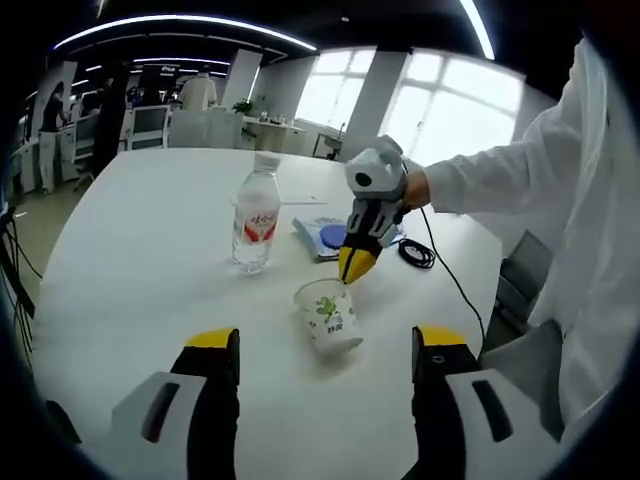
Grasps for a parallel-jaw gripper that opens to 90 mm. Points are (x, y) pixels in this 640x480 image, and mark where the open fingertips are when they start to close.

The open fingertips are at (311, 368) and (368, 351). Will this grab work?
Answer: No

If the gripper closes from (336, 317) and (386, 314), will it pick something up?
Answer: No

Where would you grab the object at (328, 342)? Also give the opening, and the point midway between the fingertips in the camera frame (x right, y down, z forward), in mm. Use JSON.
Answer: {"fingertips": [[295, 314], [359, 323]], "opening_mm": 80, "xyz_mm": [3, 95, 235]}

